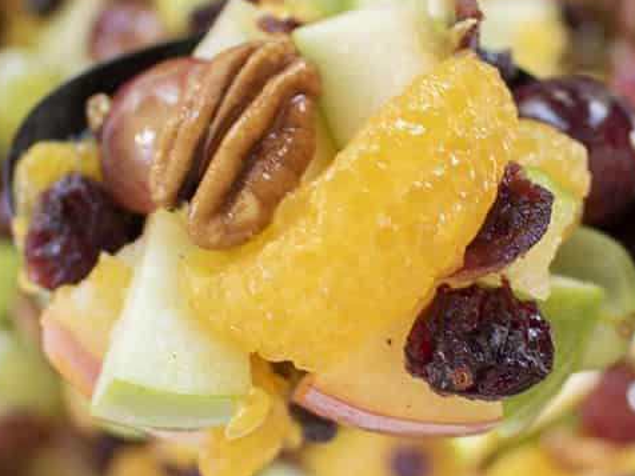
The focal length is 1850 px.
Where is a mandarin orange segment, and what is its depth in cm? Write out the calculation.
Pixel: (368, 224)
Edges: (236, 343), (506, 94)
Span in the image = √((506 − 236)² + (343 − 94)²) = 367 px
Actual span ≈ 4.0 cm
Depth = focal length × actual span ÷ span in the image = 1850 × 4.0 ÷ 367 = 20.2 cm
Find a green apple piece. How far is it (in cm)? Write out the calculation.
Pixel: (167, 348)
Edges: (156, 212), (172, 428)
Span in the image = √((172 − 156)² + (428 − 212)²) = 217 px
Actual span ≈ 2.5 cm
Depth = focal length × actual span ÷ span in the image = 1850 × 2.5 ÷ 217 = 21.3 cm
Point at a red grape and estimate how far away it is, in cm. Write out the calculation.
Pixel: (139, 131)
Edges: (116, 199), (170, 59)
Span in the image = √((170 − 116)² + (199 − 59)²) = 150 px
Actual span ≈ 1.9 cm
Depth = focal length × actual span ÷ span in the image = 1850 × 1.9 ÷ 150 = 23.4 cm
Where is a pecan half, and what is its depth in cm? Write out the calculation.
Pixel: (236, 142)
Edges: (191, 238), (287, 40)
Span in the image = √((287 − 191)² + (238 − 40)²) = 220 px
Actual span ≈ 2.6 cm
Depth = focal length × actual span ÷ span in the image = 1850 × 2.6 ÷ 220 = 21.9 cm
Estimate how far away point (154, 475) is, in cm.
34.0
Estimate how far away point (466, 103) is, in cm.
20.5
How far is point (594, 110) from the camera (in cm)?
23.7
